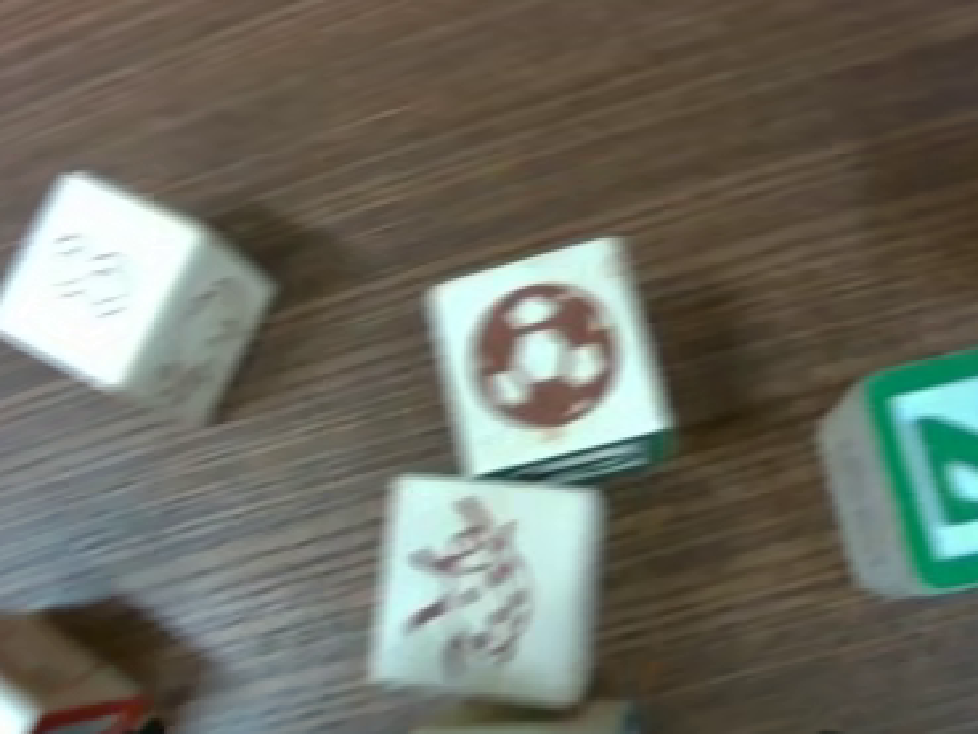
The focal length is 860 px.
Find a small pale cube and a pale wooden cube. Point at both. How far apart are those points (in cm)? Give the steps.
Small pale cube: pixel (542, 340), depth ≈ 12.9 cm
Pale wooden cube: pixel (131, 303), depth ≈ 14.3 cm
Offset in the image plane ≈ 6.8 cm
Depth offset = 14.3 − 12.9 = 1.4 cm
Straight-line distance = √(offset in the image plane² + depth offset²) = √(6.8² + 1.4²) = 6.9 cm
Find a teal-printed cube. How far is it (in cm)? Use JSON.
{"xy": [974, 443], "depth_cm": 11.4}
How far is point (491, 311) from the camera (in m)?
0.131
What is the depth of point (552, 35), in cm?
17.0
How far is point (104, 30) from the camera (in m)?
0.192
